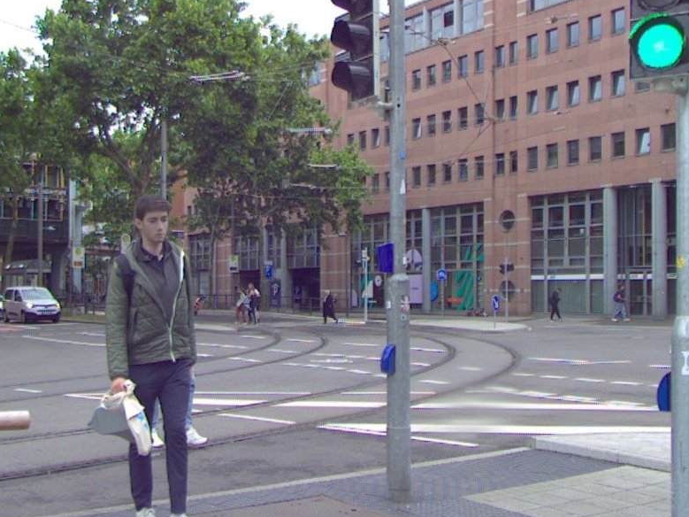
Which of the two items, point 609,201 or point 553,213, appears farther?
point 553,213

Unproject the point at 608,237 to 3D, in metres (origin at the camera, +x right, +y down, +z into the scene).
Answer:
(13.90, -1.04, 48.41)

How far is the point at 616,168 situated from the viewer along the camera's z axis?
47905 millimetres

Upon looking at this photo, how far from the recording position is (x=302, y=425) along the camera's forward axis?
912 centimetres

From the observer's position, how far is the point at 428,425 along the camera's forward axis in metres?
9.31

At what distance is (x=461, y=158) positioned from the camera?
184 ft

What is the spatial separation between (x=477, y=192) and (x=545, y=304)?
10.1 meters

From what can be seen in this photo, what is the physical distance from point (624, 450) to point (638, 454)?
10cm

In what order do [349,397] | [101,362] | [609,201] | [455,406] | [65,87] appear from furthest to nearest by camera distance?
[609,201] > [65,87] > [349,397] > [455,406] > [101,362]

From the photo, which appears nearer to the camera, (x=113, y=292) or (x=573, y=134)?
(x=113, y=292)

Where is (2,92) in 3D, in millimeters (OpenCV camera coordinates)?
(-20907, -9763, 51436)

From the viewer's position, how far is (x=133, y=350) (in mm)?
4911

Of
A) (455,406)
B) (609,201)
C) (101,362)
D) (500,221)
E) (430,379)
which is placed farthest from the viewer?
(500,221)

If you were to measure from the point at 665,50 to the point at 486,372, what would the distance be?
38.6 ft

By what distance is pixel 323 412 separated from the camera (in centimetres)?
1014

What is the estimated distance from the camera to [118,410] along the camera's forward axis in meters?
4.65

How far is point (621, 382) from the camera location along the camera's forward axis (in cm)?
1362

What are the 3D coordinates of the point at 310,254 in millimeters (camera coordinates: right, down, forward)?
(-2848, -285, 69039)

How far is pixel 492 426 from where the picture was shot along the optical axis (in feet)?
30.3

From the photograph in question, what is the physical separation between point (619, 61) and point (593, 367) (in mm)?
12654

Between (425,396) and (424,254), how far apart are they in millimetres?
47350

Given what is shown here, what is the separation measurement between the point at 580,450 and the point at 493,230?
47.4 meters

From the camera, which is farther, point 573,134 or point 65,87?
point 573,134
